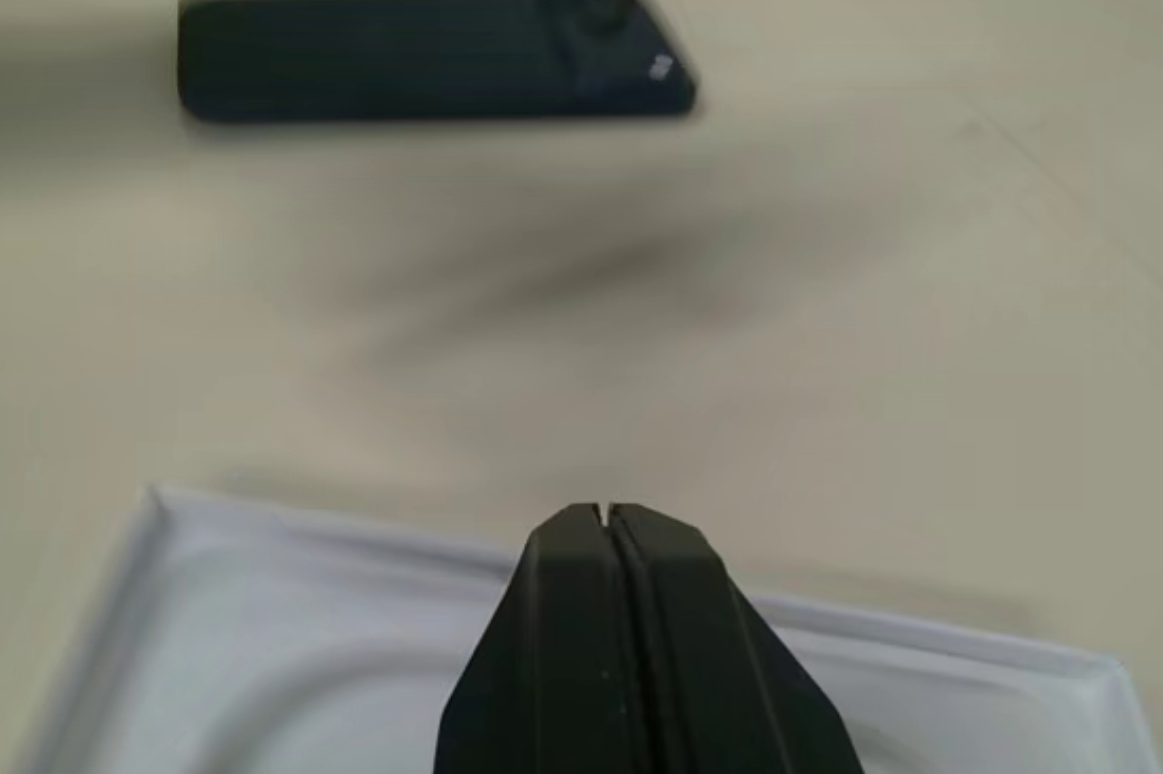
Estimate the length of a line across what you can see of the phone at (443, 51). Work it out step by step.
True size ≈ 15.3 cm
Edge pixels: (178, 55), (672, 48)
Apparent size = √((672 - 178)² + (55 - 48)²) = 494 px
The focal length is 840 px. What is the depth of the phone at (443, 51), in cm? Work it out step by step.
Distance from the camera = focal length · true size / apparent size = 840 · 15.3 / 494 = 26.0 cm
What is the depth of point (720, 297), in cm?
20.6
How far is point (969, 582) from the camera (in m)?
0.160
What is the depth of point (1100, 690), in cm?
14.9
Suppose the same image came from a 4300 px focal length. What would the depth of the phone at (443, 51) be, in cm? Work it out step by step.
Distance from the camera = focal length · true size / apparent size = 4300 · 15.3 / 494 = 133.2 cm
